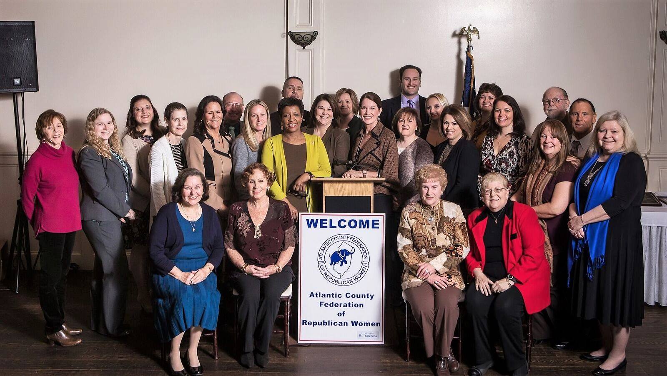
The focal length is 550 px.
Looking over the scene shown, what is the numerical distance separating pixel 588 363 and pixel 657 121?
10.1 ft

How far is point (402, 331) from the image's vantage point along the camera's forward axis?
12.9 ft

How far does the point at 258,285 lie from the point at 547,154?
80.5 inches

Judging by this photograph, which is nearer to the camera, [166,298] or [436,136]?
[166,298]

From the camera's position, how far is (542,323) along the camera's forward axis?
3.71m

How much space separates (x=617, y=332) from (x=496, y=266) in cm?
80

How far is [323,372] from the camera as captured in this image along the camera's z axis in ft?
10.9

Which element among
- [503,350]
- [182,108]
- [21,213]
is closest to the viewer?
[503,350]

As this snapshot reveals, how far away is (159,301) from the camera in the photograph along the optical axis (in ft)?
10.8

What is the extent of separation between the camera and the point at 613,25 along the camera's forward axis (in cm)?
540

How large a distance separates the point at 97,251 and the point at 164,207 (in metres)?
0.75

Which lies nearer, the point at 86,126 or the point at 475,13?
the point at 86,126

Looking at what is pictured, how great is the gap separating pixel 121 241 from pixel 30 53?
2.35 meters

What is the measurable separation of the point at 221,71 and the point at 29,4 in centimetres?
202

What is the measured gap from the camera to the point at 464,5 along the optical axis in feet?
17.9

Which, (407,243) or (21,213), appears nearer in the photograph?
(407,243)

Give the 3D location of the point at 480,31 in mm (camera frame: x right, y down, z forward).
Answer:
(1454, -1545, 5480)

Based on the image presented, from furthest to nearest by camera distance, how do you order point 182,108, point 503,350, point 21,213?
point 21,213 > point 182,108 > point 503,350

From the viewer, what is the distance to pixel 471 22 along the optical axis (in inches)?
216

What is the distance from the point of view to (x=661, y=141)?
546 cm

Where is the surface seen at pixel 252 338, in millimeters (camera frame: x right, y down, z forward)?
(-497, 929, 3412)

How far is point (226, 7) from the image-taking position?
5539mm

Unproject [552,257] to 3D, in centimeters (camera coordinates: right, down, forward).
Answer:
(142, 45, 359)
